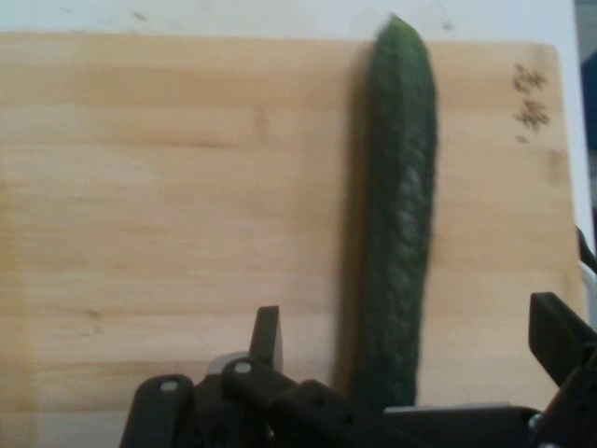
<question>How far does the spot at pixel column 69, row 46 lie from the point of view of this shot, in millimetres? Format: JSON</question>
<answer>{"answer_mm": 323}</answer>
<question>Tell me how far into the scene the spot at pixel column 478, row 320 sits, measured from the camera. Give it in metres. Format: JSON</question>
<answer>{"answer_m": 0.308}</answer>
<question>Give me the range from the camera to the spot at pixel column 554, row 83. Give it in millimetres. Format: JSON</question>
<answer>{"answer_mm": 340}</answer>
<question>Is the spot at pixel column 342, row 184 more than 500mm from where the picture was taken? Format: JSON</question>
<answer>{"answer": false}</answer>
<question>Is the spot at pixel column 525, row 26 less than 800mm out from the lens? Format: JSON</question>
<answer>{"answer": true}</answer>
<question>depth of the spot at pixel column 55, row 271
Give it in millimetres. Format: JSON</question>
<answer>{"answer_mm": 298}</answer>
